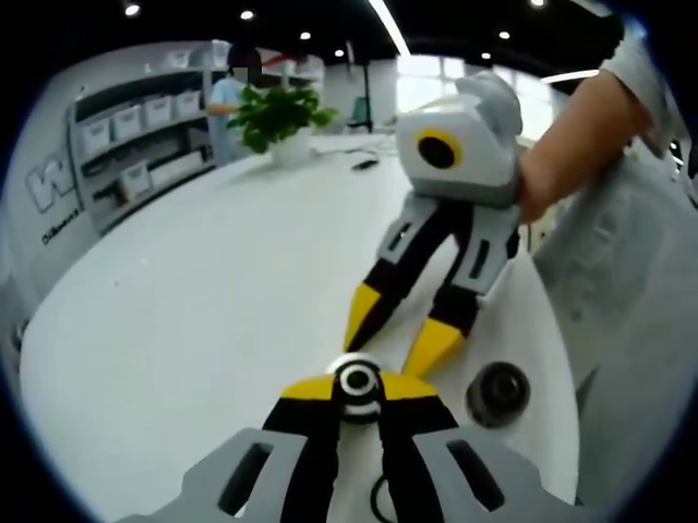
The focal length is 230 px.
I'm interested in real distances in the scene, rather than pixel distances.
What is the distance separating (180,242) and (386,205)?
365 millimetres

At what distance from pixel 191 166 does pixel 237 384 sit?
2.652 m

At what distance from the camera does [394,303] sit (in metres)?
0.162

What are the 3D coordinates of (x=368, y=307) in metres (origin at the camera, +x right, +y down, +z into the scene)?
(0.008, 0.026, 0.151)

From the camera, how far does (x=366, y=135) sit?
1434mm

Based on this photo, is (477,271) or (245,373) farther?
(245,373)

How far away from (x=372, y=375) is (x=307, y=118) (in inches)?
28.94

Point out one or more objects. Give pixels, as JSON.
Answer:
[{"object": "long ceiling strip lights", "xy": [386, 21]}]

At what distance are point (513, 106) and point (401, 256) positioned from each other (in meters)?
0.124

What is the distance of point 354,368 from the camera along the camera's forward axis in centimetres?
12.5

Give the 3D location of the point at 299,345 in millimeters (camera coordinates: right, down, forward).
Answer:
(-42, 58, 162)

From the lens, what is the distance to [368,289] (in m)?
0.157

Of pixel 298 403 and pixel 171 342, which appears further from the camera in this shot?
pixel 171 342

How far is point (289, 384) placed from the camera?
13.7 cm

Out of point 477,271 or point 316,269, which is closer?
point 477,271

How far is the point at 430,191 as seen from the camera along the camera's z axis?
15.5 centimetres

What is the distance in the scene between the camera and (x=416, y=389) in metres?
0.084

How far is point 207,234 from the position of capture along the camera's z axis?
0.331 m
